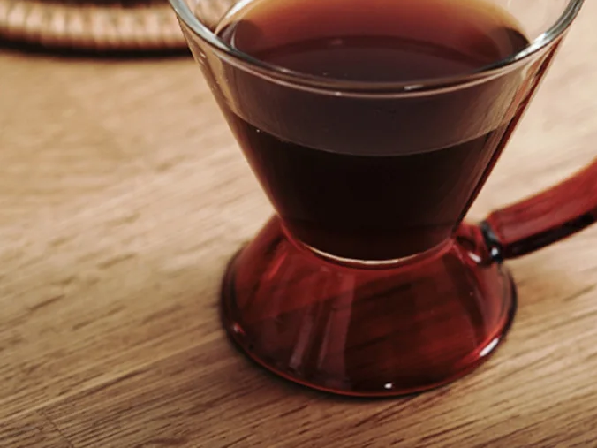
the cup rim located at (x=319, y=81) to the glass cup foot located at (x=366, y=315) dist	6.3 cm.
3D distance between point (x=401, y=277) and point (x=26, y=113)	10.2 cm.
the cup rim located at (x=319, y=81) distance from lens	35.5 cm.
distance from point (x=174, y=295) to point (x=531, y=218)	7.1 cm.
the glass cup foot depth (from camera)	39.8 cm.
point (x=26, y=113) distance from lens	45.8 cm.
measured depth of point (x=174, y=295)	41.3 cm.
